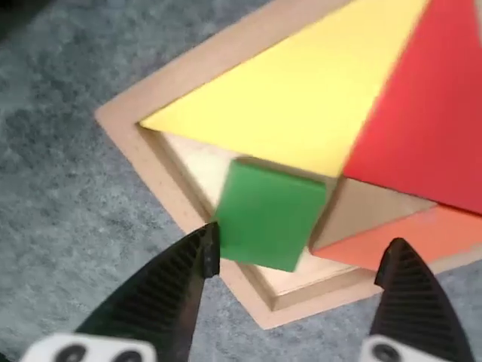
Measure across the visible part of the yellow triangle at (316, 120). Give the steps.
Physical size ≈ 4.5 cm
Opposite edges: (274, 46), (342, 167)
Apparent size = √((342 - 274)² + (167 - 46)²) = 139 px
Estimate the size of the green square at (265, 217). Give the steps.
Physical size ≈ 3.5 cm
Opposite edges: (218, 205), (311, 230)
Apparent size = √((311 - 218)² + (230 - 205)²) = 96 px
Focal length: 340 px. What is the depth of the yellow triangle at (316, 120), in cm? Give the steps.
Distance = focal length × physical size / apparent size = 340 × 4.5 / 139 = 11.0 cm
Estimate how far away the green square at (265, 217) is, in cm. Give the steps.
Distance = focal length × physical size / apparent size = 340 × 3.5 / 96 = 12.4 cm
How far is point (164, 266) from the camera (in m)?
0.10
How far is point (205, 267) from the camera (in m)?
0.11
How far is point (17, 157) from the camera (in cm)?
13.1
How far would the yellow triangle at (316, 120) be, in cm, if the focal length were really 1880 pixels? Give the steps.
Distance = focal length × physical size / apparent size = 1880 × 4.5 / 139 = 60.9 cm
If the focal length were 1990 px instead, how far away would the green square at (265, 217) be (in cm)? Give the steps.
Distance = focal length × physical size / apparent size = 1990 × 3.5 / 96 = 72.6 cm
